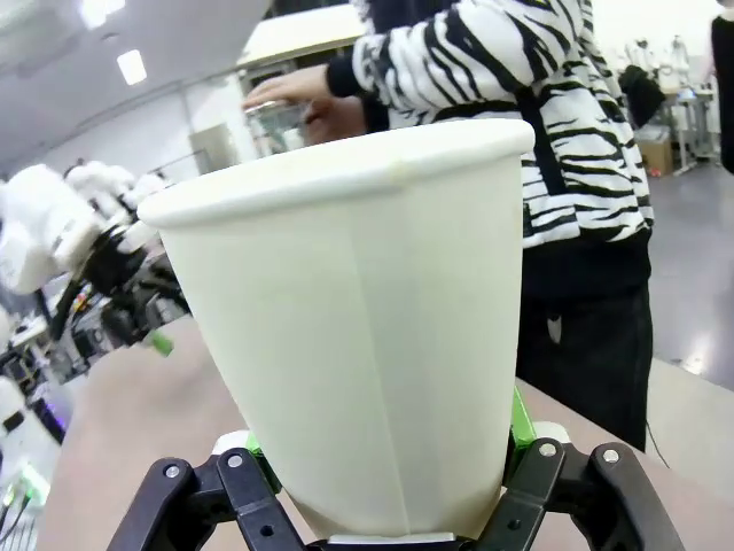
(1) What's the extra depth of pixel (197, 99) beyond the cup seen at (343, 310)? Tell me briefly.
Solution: 5361 mm behind.
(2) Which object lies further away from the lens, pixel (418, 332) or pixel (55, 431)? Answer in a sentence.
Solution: That would be pixel (55, 431).
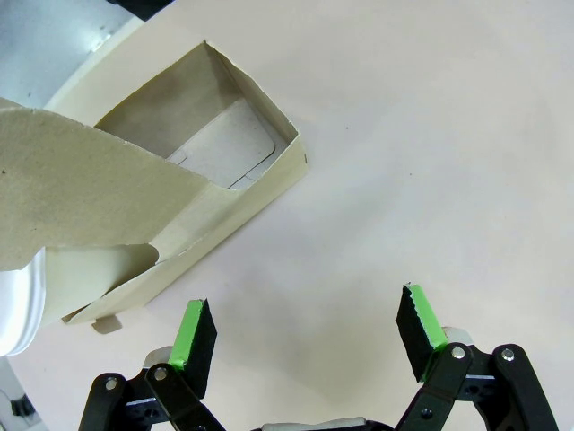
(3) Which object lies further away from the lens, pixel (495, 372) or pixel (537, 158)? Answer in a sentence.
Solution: That would be pixel (537, 158).
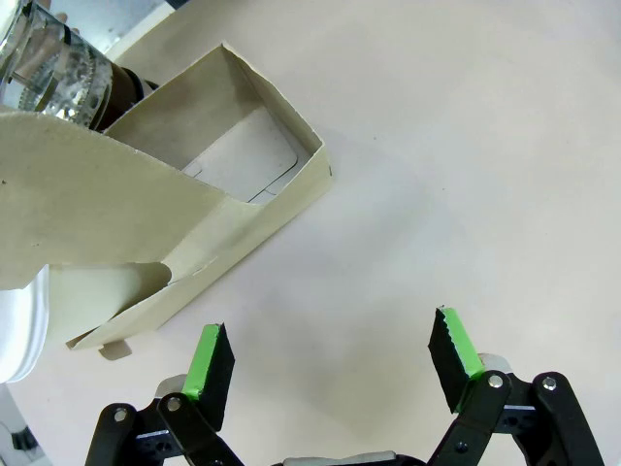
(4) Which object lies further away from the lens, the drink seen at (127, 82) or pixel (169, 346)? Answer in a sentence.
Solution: That would be pixel (169, 346).
